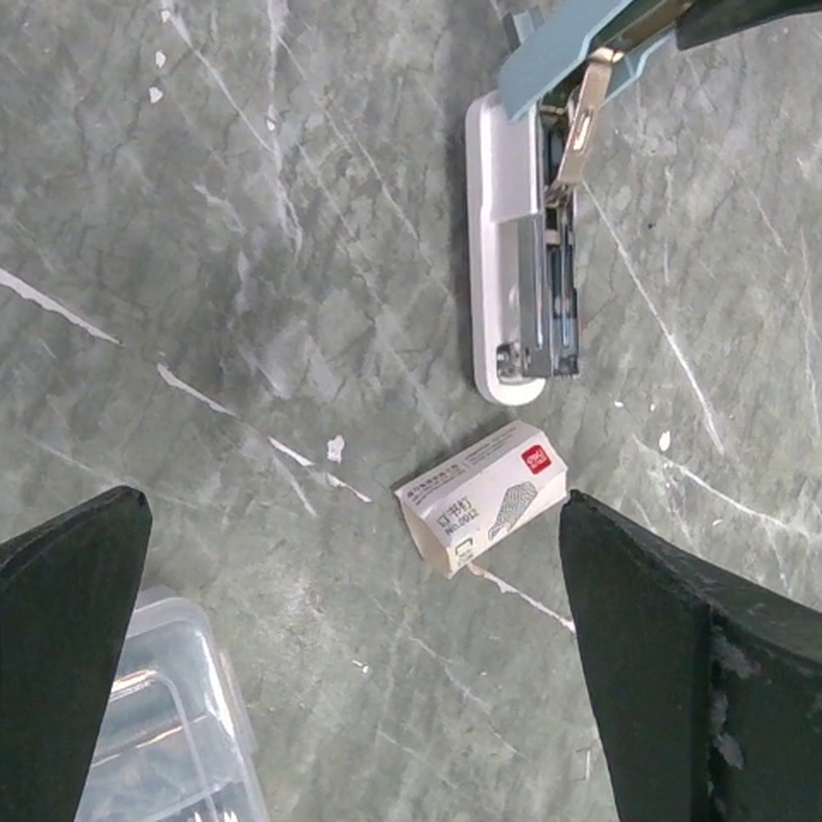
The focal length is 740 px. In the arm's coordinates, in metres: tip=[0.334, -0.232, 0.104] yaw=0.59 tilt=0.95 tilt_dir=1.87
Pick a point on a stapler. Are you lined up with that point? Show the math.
Stapler: at (581, 50)
Going straight down, the gripper lands at: (252, 472)
Gap right in the picture ≈ 0.081 m
Gap up in the picture ≈ 0.123 m
Picture right, in the arm's axes = (cos(yaw), sin(yaw)) = (cos(0.59), sin(0.59)) = (0.831, 0.556)
Picture up, in the arm's axes = (-sin(yaw), cos(yaw)) = (-0.556, 0.831)
Move = gap right × picture right + gap up × picture up = 0.081 × (0.831, 0.556) + 0.123 × (-0.556, 0.831) = (-0.001, 0.147) m
Target = tip + move = (0.334, -0.232) + (-0.001, 0.147) = (0.333, -0.085) m
Distance to move = √((-0.001)² + 0.147²) = 0.147 m
Lined up (within 0.02 m)? 0.147 ≥ 0.02, so no
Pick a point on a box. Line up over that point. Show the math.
Box: at (500, 483)
Going straight down, the gripper lands at: (252, 472)
Gap right in the picture ≈ 0.079 m
Gap up in the picture ≈ -0.004 m
Picture right, in the arm's axes = (cos(yaw), sin(yaw)) = (cos(0.59), sin(0.59)) = (0.831, 0.556)
Picture up, in the arm's axes = (-sin(yaw), cos(yaw)) = (-0.556, 0.831)
Move = gap right × picture right + gap up × picture up = 0.079 × (0.831, 0.556) + (-0.004) × (-0.556, 0.831) = (0.068, 0.041) m
Target = tip + move = (0.334, -0.232) + (0.068, 0.041) = (0.402, -0.191) m
Distance to move = √(0.068² + 0.041²) = 0.079 m
Lined up before moving (within 0.02 m)? 0.079 ≥ 0.02, so no
